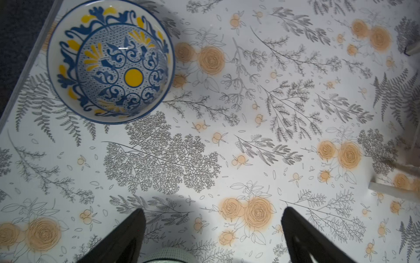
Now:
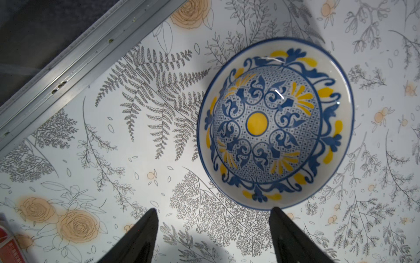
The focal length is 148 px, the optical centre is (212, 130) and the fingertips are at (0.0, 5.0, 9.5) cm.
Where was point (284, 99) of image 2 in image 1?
[140, 50]
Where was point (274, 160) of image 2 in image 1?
[157, 93]
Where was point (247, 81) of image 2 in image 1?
[101, 52]
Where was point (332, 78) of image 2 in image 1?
[129, 10]
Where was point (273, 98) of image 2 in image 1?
[133, 54]
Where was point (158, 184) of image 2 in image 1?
[89, 166]
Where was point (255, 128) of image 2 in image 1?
[135, 81]
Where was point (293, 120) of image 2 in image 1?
[155, 58]
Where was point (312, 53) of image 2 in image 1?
[103, 4]
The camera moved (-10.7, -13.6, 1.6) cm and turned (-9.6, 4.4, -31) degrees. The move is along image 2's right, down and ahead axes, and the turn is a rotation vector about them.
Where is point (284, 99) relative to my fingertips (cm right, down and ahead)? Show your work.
Same point in image 1: (140, 50)
Lens distortion: small
Without the rotation = (140, 50) rotated by (9.6, -4.4, 31) degrees = (183, -23)
Disparity in y = -23 - 99 = -122 px
Pixels from centre = -23 - 130 = -153 px
Depth = (focal length * move down - pixels from centre * move ahead) / disparity = (148 * (-13.6) - (-153) * 1.6) / (-122) = (-2012.8 - (-244.8)) / (-122) = -1768 / (-122) = 14.5 cm
Right of the camera: about 7.0 cm
Down from the camera: about -2.8 cm
From the fingertips = (right, down, depth) - fingertips = (7.0, -2.8, 14.5) - (0.0, 5.0, 9.5) = (7.0, -7.8, 5.0) cm
Would closing now pinch that exact spot? no
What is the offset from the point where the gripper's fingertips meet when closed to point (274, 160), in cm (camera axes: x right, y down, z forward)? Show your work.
Same point in image 1: (157, 93)
Lens distortion: small
Without the rotation = (157, 93) rotated by (9.6, -4.4, 31) degrees = (177, 36)
Disparity in y = 36 - 160 = -124 px
Pixels from centre = 36 - 130 = -94 px
Depth = (focal length * move down - pixels from centre * move ahead) / disparity = (148 * (-13.6) - (-94) * 1.6) / (-124) = (-2012.8 - (-150.4)) / (-124) = -1862.4 / (-124) = 15.0 cm
Right of the camera: about 6.3 cm
Down from the camera: about 2.8 cm
From the fingertips = (right, down, depth) - fingertips = (6.3, 2.8, 15.0) - (0.0, 5.0, 9.5) = (6.3, -2.2, 5.5) cm
Would closing now pinch that exact spot? no
